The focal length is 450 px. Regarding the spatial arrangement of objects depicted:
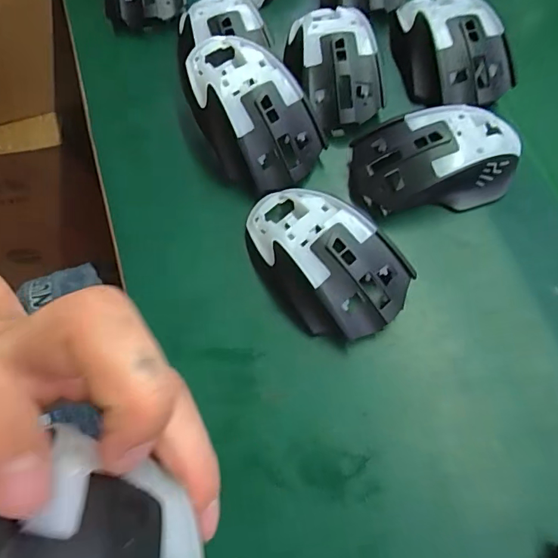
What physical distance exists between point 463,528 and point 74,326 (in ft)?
0.76

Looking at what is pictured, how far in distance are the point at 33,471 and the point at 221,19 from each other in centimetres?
33.3

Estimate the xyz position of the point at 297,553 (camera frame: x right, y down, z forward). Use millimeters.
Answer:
(10, 148, 244)

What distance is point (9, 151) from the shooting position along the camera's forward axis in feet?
1.96

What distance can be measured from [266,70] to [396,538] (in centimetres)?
29.2

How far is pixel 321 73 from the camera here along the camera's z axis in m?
0.32

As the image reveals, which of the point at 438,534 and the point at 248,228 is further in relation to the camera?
the point at 248,228

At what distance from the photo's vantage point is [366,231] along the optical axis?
0.907ft

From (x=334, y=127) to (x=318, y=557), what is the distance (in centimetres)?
27.5

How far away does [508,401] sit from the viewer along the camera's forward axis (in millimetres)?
268

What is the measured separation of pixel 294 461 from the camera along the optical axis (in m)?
0.26

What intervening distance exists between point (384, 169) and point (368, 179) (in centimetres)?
1.3

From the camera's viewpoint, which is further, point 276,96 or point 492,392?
point 276,96

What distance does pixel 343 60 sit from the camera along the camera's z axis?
0.32 m

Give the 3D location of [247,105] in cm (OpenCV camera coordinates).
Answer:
(-2.1, -11.3, 29.5)

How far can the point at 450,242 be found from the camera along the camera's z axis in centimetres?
30.0

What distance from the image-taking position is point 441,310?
0.29m

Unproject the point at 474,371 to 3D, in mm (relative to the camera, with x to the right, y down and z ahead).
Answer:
(119, 56, 276)

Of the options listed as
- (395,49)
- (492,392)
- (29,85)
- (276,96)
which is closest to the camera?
(492,392)

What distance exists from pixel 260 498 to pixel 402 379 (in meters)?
0.11

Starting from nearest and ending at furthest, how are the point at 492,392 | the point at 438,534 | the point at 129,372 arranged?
1. the point at 129,372
2. the point at 438,534
3. the point at 492,392

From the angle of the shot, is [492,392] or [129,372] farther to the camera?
[492,392]

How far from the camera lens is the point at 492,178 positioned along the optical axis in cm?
29.9
